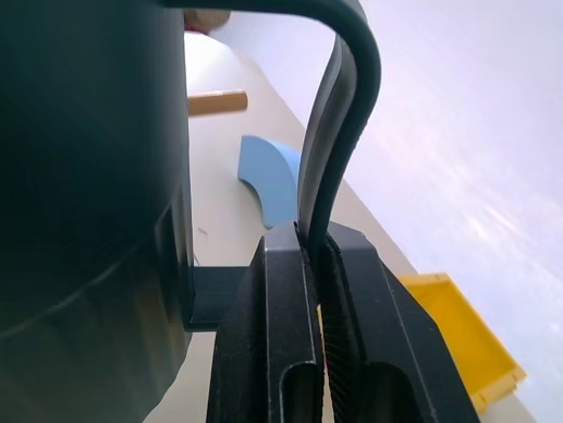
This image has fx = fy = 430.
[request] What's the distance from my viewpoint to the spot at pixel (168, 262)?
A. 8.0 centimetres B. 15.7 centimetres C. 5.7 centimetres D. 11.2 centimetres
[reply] A
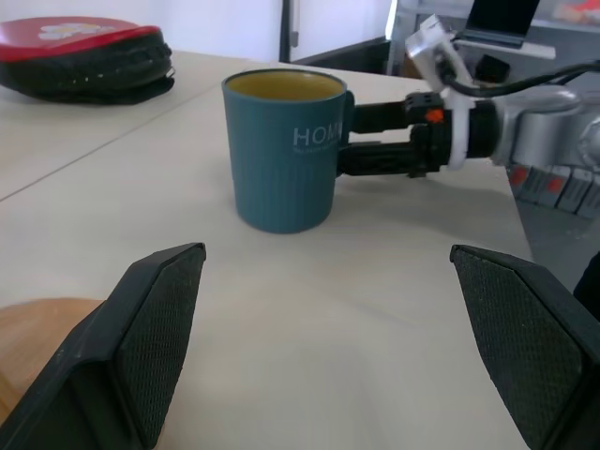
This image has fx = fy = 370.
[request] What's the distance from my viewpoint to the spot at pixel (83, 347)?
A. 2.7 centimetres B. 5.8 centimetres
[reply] B
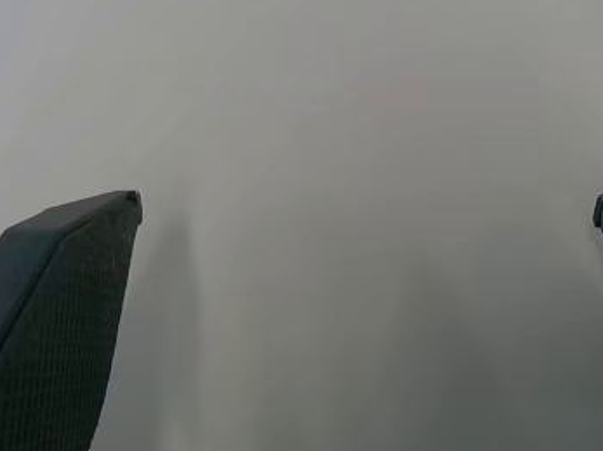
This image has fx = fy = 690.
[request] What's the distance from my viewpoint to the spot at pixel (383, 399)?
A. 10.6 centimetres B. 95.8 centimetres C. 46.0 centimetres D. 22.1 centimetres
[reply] A
